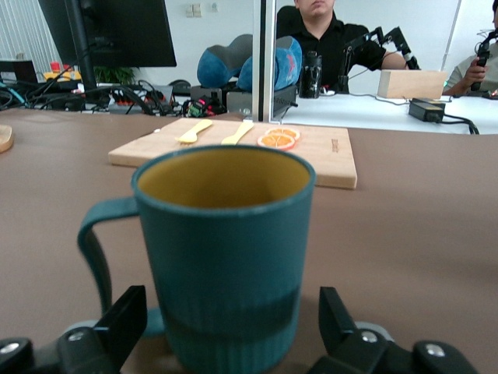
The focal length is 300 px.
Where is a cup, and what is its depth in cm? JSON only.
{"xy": [230, 234], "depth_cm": 10.5}
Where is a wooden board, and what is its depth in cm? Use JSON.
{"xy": [324, 146], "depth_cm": 45.0}
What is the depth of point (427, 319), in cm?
18.1
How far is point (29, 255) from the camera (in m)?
0.233
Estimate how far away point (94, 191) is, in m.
0.342
